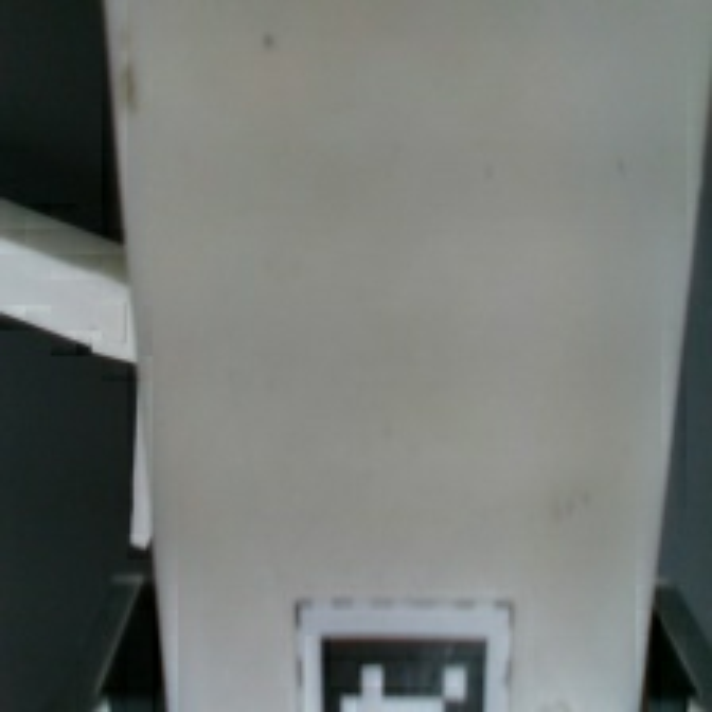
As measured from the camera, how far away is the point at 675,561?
280 mm

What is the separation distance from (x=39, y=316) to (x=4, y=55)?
71 millimetres

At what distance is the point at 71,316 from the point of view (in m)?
0.232

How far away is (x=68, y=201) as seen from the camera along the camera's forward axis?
252mm

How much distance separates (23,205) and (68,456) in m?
0.077

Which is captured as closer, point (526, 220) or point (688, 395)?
point (526, 220)

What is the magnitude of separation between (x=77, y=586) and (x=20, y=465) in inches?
1.95

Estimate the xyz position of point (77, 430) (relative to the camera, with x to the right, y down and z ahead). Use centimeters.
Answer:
(-15.2, 2.4, 27.1)

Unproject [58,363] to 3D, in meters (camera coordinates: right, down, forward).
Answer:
(-0.158, 0.004, 0.263)

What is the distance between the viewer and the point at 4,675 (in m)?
0.303

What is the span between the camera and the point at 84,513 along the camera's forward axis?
0.281 metres

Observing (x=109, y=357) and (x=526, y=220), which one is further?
(x=109, y=357)

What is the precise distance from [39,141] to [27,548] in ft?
0.430

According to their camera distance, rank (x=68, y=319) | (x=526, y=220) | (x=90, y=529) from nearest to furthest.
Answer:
(x=526, y=220), (x=68, y=319), (x=90, y=529)

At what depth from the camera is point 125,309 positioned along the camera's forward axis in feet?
0.750

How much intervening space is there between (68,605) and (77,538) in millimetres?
28

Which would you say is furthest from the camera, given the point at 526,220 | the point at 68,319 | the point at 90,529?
the point at 90,529

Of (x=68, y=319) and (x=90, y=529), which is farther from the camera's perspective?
(x=90, y=529)

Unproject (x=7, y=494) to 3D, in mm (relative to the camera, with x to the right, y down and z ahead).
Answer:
(-195, 45, 278)

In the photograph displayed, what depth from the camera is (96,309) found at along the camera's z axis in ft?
0.758

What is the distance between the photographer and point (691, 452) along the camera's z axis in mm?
267

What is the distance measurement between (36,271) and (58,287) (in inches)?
0.40

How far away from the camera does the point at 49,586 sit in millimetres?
291
